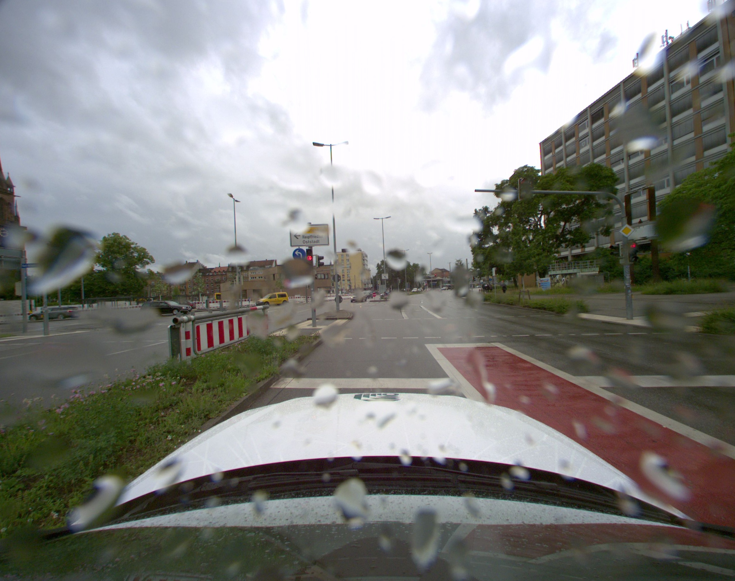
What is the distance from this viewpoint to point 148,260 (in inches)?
3067

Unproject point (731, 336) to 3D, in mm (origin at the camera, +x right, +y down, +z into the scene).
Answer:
(9513, 1259, 7296)

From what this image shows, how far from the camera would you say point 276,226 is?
38.5 ft

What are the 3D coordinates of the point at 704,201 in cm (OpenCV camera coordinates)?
(1365, -355, 1131)

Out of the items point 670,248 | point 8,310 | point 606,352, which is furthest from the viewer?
point 8,310

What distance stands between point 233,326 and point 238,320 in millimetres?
259

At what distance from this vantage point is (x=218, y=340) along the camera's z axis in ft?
19.7

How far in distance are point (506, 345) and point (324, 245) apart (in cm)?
830

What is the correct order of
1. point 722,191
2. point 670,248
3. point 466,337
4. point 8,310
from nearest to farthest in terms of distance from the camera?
point 466,337, point 722,191, point 670,248, point 8,310

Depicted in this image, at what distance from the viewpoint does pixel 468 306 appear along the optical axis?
23.0 metres

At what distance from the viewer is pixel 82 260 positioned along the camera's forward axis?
73.4 m

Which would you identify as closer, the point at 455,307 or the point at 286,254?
the point at 286,254

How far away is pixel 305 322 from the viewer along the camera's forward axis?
1416 cm

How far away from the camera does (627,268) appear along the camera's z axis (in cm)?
3481

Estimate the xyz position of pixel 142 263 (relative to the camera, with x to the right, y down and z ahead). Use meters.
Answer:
(-64.82, -7.11, 77.52)

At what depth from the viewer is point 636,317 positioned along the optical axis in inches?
449

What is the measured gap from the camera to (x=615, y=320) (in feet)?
37.1

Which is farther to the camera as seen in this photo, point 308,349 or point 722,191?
point 722,191

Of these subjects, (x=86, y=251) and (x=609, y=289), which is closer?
(x=609, y=289)

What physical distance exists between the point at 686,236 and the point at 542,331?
380 inches

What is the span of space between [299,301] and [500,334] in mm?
42597

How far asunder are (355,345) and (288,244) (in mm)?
6498

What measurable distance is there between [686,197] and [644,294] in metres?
12.6
